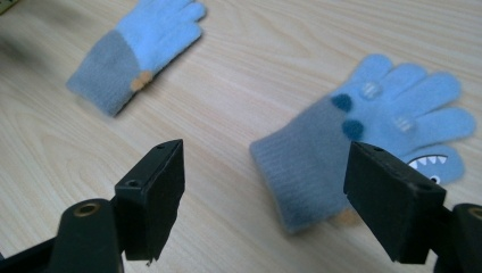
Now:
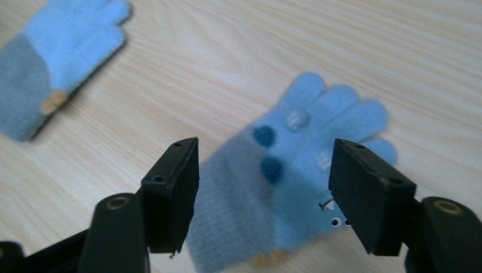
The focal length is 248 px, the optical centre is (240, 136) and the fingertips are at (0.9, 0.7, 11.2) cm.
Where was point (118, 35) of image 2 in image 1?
[196, 30]
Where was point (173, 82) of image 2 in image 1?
[246, 66]
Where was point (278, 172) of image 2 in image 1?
[360, 132]
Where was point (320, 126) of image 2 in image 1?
[393, 95]
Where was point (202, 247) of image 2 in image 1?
[292, 199]
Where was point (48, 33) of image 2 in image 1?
[136, 28]
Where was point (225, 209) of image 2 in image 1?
[310, 166]
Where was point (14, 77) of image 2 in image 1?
[107, 62]
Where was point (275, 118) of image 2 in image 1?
[350, 89]
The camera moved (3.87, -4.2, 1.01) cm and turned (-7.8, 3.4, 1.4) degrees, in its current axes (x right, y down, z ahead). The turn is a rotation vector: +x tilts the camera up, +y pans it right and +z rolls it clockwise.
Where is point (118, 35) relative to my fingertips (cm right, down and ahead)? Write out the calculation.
In image 1: (196, 30)
Lens distortion: small
Without the rotation = (196, 30) rotated by (7.8, -3.4, -1.4) degrees = (174, -13)
Shift in x = 174 - 118 = 56 px
Pixels from centre = 174 - 240 = -66 px
Depth = (focal length · move right - pixels from centre · move ahead) / shift = (248 · 3.87 - (-66) · 1.01) / 56 = (959.76 - (-66.66)) / 56 = 1026.42 / 56 = 18.3 cm
Right of the camera = (x - centre x) · depth / focal length = (118 - 240) · 18.3 / 248 = -9.0 cm
Down from the camera = (y - centre y) · depth / focal length = (35 - 136) · 18.3 / 248 = -7.5 cm
Offset = (right, down, depth) - fingertips = (-9.0, -7.5, 18.3) - (0.9, 0.7, 11.2) = (-9.9, -8.2, 7.1) cm
If I closed now, would that point be between the fingertips? no
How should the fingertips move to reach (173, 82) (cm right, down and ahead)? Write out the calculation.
In image 1: (246, 66)
Lens distortion: small
Without the rotation = (246, 66) rotated by (7.8, -3.4, -1.4) degrees = (229, 28)
Shift in x = 229 - 173 = 56 px
Pixels from centre = 229 - 240 = -11 px
Depth = (focal length · move right - pixels from centre · move ahead) / shift = (248 · 3.87 - (-11) · 1.01) / 56 = (959.76 - (-11.11)) / 56 = 970.87 / 56 = 17.3 cm
Right of the camera = (x - centre x) · depth / focal length = (173 - 240) · 17.3 / 248 = -4.7 cm
Down from the camera = (y - centre y) · depth / focal length = (82 - 136) · 17.3 / 248 = -3.8 cm
Offset = (right, down, depth) - fingertips = (-4.7, -3.8, 17.3) - (0.9, 0.7, 11.2) = (-5.6, -4.5, 6.1) cm
If I closed now, would that point be between the fingertips? no
